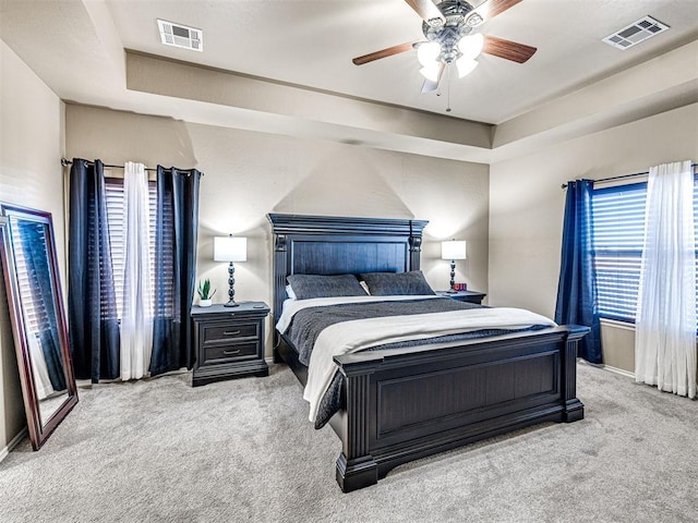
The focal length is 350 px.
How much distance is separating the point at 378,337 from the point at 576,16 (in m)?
2.61

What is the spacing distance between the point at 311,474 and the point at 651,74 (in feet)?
13.3

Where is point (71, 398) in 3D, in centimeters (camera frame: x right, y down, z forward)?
(-219, 108, 277)

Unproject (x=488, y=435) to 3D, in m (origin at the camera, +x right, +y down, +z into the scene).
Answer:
(0.91, 1.14, 2.31)

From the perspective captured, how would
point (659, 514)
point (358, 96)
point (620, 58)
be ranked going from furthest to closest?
point (358, 96), point (620, 58), point (659, 514)

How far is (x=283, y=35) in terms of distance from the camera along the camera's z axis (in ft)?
8.86

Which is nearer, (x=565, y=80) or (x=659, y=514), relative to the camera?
(x=659, y=514)

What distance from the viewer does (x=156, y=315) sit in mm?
3434

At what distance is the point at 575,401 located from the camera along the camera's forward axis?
8.57 feet

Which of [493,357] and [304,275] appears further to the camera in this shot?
[304,275]

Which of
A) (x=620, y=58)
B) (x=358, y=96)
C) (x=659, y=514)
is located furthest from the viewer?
(x=358, y=96)

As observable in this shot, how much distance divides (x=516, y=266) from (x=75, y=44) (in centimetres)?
513

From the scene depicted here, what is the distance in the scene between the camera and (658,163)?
338 centimetres

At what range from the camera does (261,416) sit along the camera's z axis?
2.68 m

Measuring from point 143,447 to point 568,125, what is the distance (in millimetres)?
4729

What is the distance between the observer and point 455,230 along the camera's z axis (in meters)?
5.12

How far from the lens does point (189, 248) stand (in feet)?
11.6

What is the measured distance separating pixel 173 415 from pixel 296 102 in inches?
119

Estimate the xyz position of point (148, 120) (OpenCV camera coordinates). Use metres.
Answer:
(-2.01, -1.42, 3.53)

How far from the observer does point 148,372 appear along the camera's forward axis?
3.45 metres

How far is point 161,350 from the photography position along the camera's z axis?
3455 mm

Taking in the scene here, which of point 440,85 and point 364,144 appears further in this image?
point 364,144

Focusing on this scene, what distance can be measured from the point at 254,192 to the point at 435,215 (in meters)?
2.51
